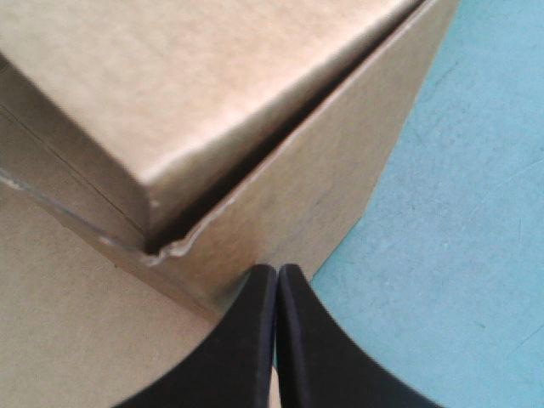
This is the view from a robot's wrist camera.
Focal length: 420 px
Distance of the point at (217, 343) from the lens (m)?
About 0.08 metres from the camera.
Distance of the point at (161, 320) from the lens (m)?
About 0.26 metres from the camera.
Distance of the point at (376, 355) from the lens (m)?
About 0.24 metres from the camera.
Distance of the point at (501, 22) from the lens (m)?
About 0.31 metres from the camera.
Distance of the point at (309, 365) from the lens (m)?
About 0.07 metres from the camera.
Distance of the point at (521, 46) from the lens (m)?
About 0.30 metres from the camera.
